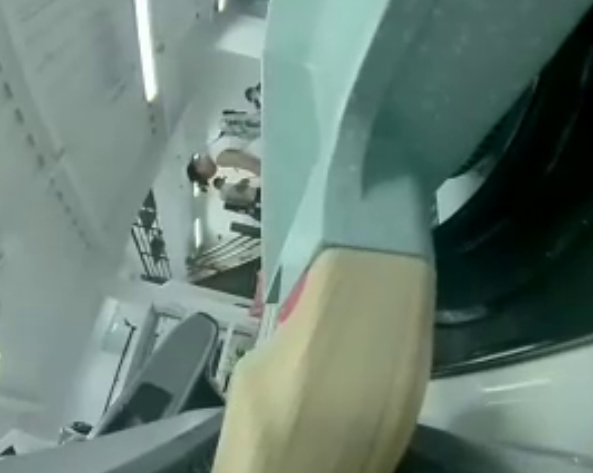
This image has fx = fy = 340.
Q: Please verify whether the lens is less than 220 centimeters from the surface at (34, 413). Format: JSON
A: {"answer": false}
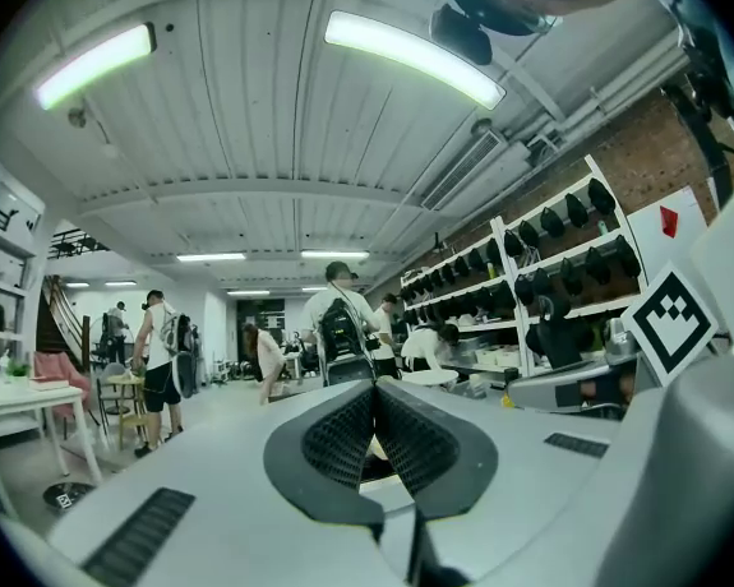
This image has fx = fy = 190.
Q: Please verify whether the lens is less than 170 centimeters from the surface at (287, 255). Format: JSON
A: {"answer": false}
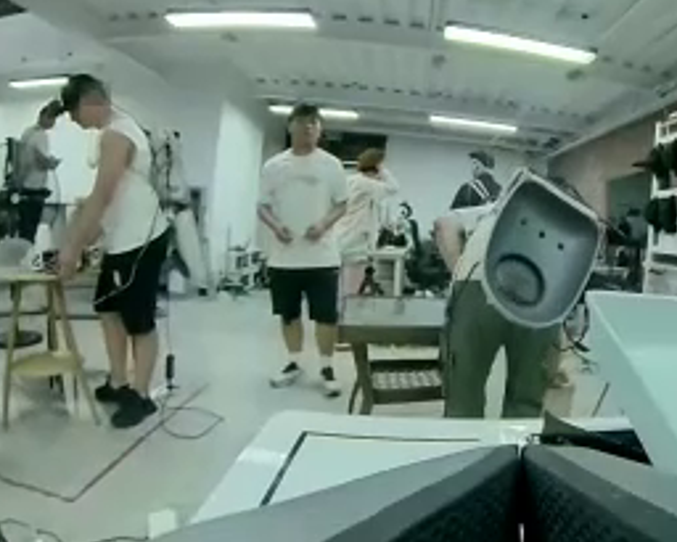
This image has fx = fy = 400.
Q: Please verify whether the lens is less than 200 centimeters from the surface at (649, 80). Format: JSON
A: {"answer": false}
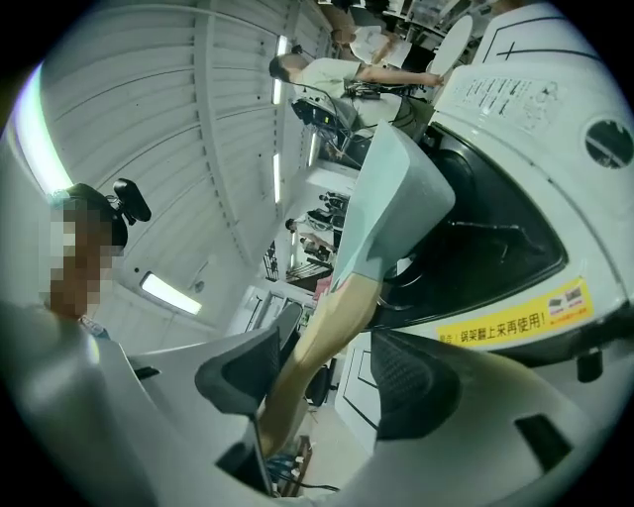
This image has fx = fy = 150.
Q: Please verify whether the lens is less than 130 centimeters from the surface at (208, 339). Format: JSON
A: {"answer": false}
